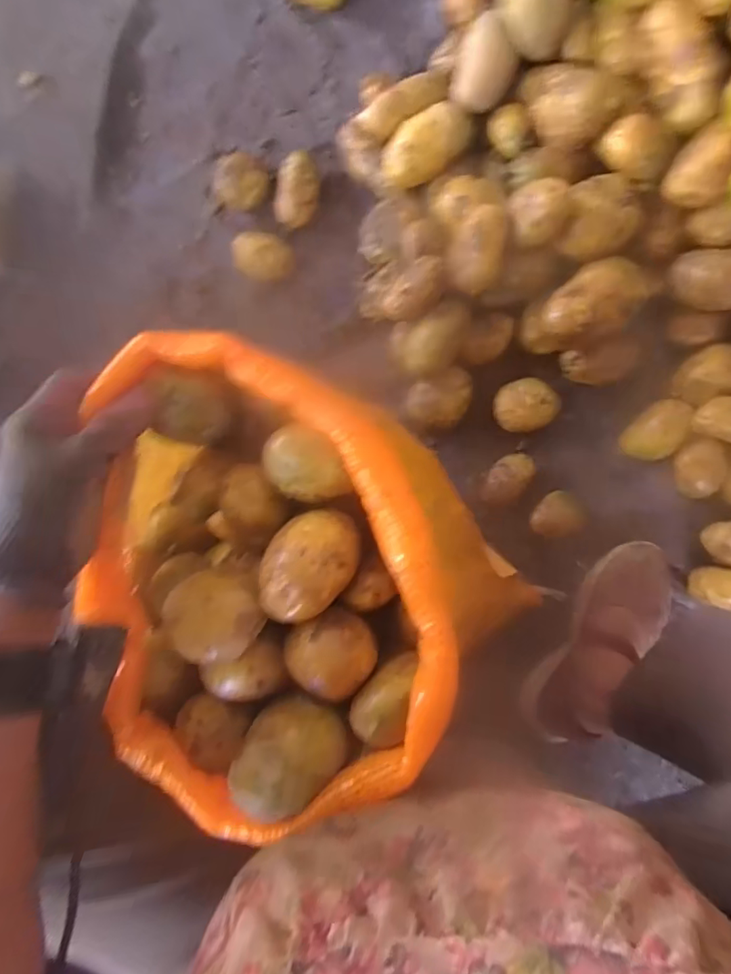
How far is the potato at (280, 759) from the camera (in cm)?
33.2
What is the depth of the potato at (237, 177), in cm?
72.7
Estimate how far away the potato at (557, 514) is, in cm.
65.4
